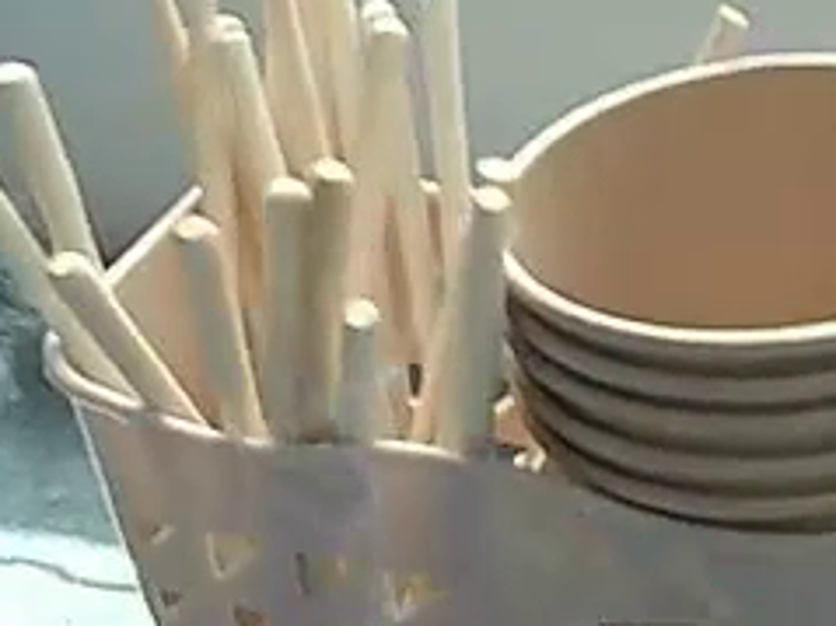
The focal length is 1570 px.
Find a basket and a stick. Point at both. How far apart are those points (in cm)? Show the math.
Basket: at (418, 596), depth: about 22.9 cm
Stick: at (75, 281), depth: about 22.7 cm
Gap across the image: about 6.7 cm
Depth gap = 22.9 - 22.7 = 0.2 cm
Distance = sqrt(gap across the image^2 + depth gap^2) = sqrt(6.7^2 + 0.2^2) = 6.7 cm
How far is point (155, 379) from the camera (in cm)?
23.0
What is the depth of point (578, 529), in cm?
20.6
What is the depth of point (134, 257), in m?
0.26
